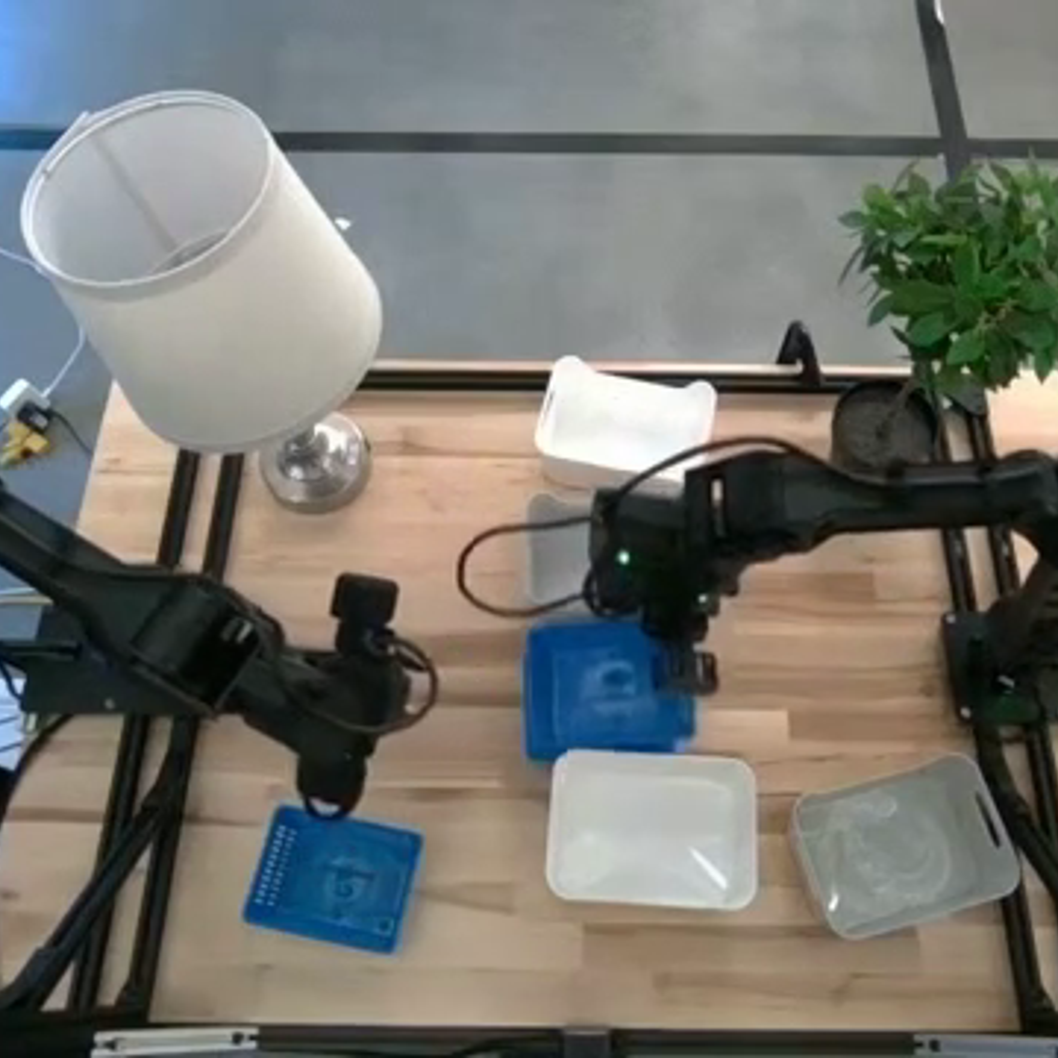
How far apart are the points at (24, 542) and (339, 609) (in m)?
0.240
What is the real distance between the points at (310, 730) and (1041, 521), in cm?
52.3
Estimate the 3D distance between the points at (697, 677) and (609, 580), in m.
0.109
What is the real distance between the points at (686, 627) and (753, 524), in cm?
17.8
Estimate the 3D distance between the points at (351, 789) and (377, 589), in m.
0.162
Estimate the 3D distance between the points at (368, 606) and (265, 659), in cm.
12.3
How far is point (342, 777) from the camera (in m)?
0.755
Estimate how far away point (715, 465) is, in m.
0.711
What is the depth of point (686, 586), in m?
0.769
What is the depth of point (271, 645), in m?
0.665
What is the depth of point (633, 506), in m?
0.700
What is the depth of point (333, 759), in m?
0.761
